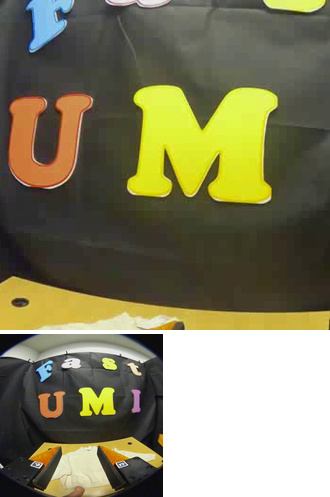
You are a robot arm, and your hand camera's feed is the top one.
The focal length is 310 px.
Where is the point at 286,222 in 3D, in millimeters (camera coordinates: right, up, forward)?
(296, -162, 688)

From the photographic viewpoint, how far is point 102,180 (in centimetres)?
82.2

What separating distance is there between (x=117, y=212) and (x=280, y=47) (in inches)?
26.34

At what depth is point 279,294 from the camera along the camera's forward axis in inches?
27.73

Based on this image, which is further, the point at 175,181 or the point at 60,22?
the point at 60,22

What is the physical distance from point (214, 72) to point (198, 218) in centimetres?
43.0

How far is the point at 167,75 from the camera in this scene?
775mm

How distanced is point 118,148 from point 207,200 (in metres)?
0.28

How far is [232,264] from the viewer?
2.403 feet

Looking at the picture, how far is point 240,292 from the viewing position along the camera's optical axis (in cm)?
73.2

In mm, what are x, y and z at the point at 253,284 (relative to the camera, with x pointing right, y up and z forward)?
(221, -363, 722)

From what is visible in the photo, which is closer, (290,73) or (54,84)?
(290,73)

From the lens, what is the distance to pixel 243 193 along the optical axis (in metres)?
0.72

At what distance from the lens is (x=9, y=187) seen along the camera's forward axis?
3.018ft

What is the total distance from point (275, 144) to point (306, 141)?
7.8 cm

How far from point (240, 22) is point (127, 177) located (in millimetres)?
573

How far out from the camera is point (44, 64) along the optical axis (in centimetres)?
89.5

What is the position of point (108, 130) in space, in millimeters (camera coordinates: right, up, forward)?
(-158, 107, 817)

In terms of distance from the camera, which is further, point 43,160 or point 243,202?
point 43,160

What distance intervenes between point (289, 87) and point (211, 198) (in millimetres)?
382

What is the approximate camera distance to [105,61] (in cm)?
83.5
